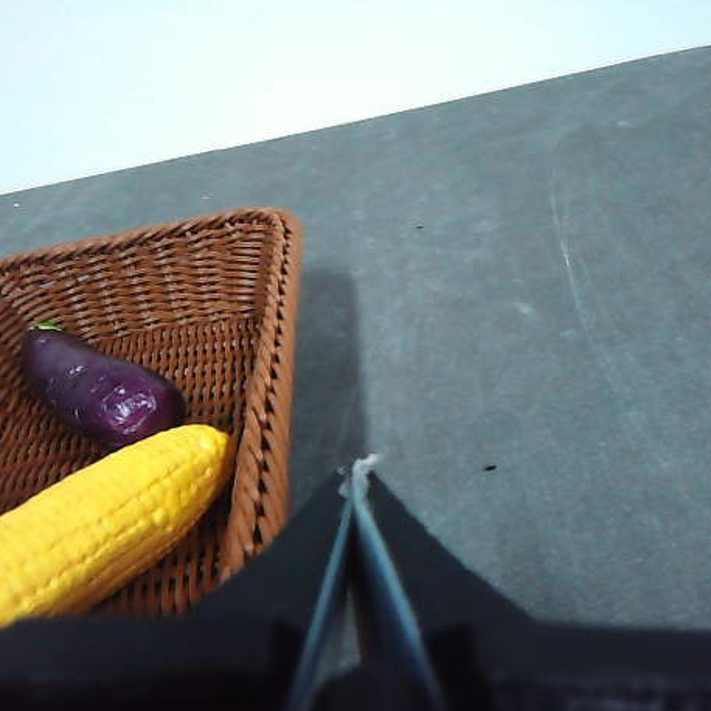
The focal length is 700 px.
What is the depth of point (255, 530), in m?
0.200
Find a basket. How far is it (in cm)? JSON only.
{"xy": [191, 298], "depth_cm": 40.4}
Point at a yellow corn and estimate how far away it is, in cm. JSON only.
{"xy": [67, 547], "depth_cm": 21.6}
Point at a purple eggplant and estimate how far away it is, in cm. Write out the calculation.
Location: (112, 399)
Endpoints: (78, 430), (113, 357)
Apparent size = √((113 − 78)² + (430 − 357)²) = 81 px
Real size ≈ 3.4 cm
Depth = focal length × real size ÷ apparent size = 700 × 3.4 ÷ 81 = 29.4 cm
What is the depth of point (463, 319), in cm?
38.6
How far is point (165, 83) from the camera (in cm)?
68.5
